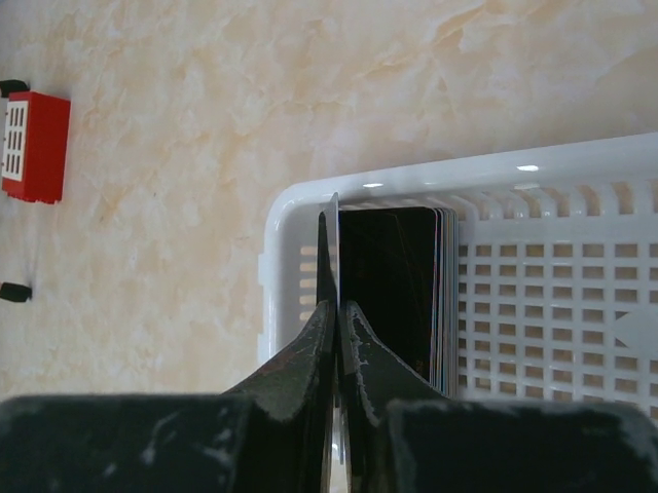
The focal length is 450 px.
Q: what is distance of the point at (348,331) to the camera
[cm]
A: 11.4 cm from the camera.
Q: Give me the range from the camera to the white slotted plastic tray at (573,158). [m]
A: Estimated at 0.118 m.
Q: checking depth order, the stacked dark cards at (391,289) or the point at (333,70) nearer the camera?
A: The stacked dark cards at (391,289) is closer.
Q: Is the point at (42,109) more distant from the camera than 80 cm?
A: Nope.
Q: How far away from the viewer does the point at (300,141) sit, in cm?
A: About 23.9 cm.
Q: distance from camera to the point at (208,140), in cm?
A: 29.1 cm or so.
